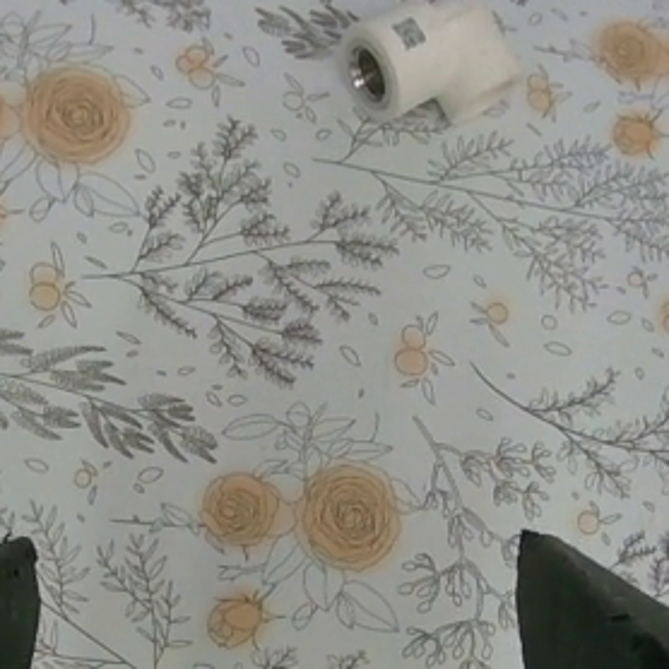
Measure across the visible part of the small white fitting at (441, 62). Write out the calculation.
True span ≈ 6.7 cm
Edges: (345, 62), (518, 62)
Span in the image = 518 − 345 = 173 px
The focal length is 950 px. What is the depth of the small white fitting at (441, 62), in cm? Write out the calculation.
Distance = focal length × true span ÷ span in the image = 950 × 6.7 ÷ 173 = 36.8 cm
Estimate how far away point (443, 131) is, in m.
0.382
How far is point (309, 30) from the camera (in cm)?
37.8
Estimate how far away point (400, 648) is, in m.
0.345
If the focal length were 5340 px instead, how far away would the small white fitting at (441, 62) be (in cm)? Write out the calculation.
Distance = focal length × true span ÷ span in the image = 5340 × 6.7 ÷ 173 = 206.8 cm
